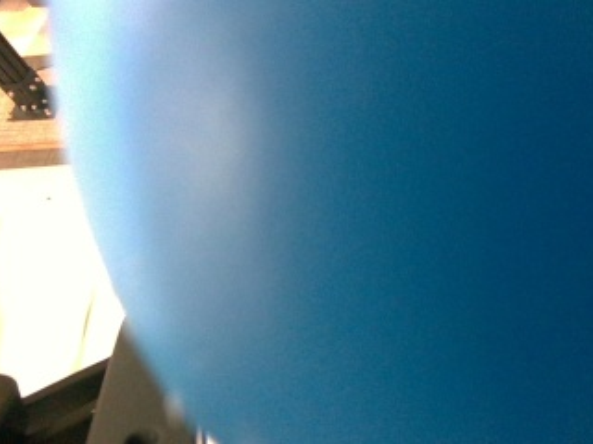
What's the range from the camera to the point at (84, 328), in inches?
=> about 14.0in
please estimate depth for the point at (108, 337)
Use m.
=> about 0.363m
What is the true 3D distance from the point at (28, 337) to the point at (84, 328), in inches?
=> about 1.6in
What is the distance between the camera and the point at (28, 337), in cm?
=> about 32.8cm
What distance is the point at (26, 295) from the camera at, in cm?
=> about 34.7cm
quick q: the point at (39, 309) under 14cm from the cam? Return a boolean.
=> false
